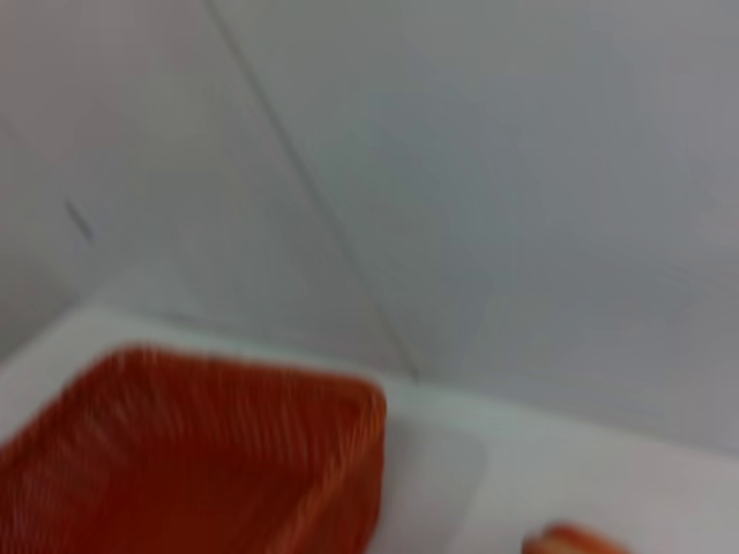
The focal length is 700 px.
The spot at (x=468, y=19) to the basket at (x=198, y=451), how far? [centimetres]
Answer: Approximately 40.8 cm.
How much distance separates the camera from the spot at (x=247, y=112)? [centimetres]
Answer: Approximately 46.8 cm.
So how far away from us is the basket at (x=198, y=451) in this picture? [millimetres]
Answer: Depth: 580 mm.
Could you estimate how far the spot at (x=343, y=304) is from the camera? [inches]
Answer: About 21.9 in.
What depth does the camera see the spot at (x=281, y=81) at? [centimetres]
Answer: Roughly 43.2 cm from the viewpoint.
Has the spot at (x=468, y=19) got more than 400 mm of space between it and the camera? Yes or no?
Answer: No.
